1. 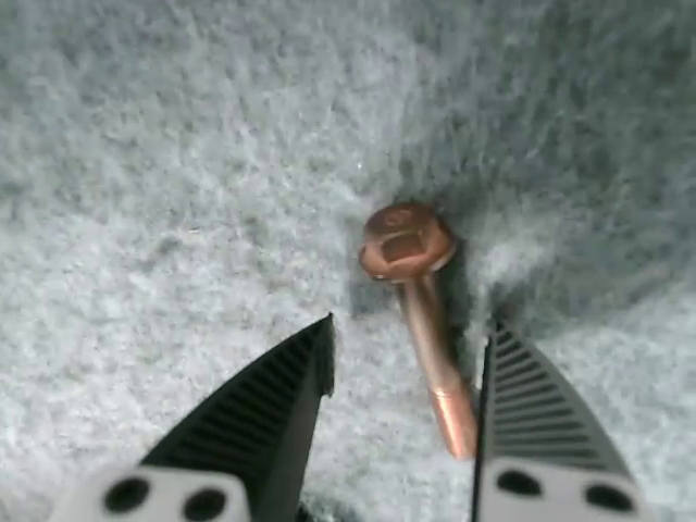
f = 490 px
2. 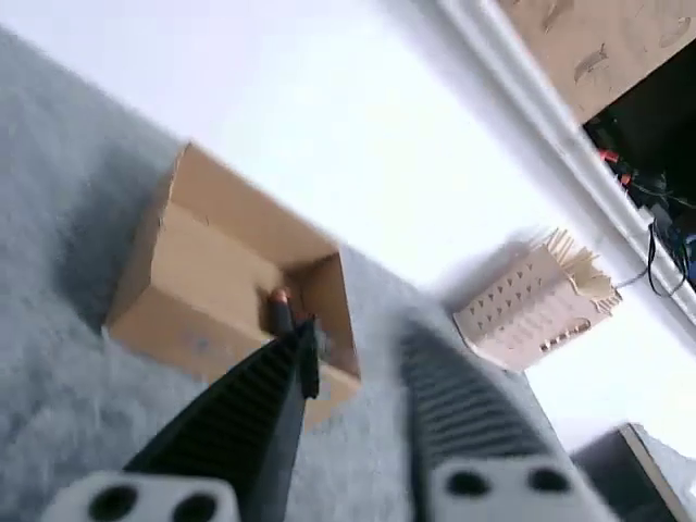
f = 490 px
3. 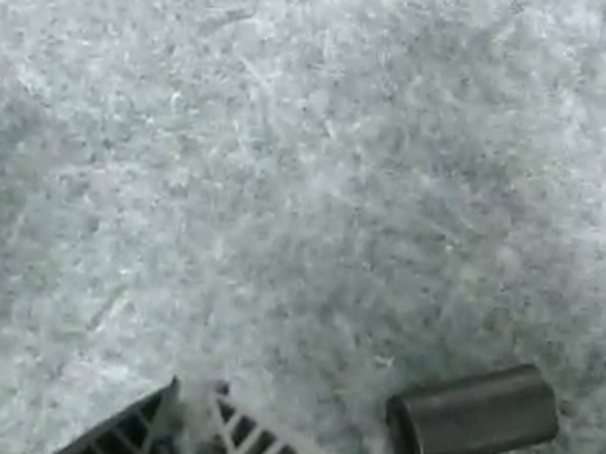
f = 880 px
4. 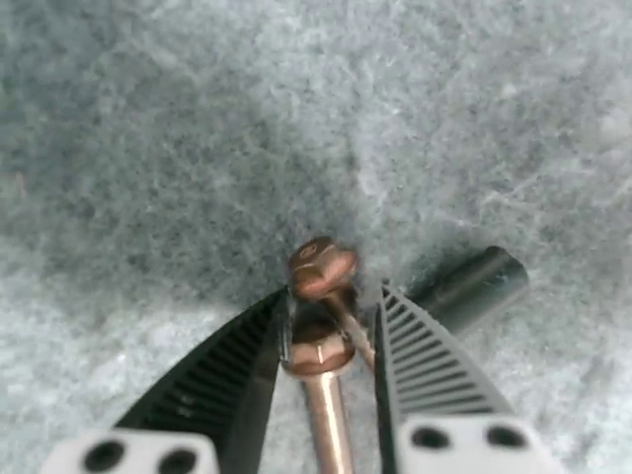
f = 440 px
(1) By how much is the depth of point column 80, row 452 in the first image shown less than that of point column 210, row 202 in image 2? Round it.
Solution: 20 cm
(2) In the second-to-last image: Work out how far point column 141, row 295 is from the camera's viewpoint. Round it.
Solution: 19 cm
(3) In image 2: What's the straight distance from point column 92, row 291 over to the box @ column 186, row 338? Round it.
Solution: 7 cm
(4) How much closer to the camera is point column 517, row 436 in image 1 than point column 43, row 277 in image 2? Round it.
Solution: 19 cm
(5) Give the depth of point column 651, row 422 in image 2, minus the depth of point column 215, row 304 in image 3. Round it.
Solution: 84 cm
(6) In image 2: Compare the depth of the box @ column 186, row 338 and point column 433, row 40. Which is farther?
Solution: Point column 433, row 40
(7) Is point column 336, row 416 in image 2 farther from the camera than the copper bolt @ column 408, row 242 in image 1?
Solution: Yes
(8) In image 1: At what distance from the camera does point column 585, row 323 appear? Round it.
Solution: 12 cm
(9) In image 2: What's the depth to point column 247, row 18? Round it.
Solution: 41 cm
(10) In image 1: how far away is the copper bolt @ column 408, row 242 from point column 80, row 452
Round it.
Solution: 17 cm
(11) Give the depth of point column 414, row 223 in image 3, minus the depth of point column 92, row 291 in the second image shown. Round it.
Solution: -7 cm
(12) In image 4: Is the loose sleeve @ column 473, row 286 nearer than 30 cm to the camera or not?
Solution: Yes
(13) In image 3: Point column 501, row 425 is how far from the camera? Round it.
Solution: 19 cm
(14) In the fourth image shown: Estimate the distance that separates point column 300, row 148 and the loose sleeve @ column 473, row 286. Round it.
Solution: 7 cm
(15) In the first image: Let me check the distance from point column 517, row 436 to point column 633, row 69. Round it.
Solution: 7 cm
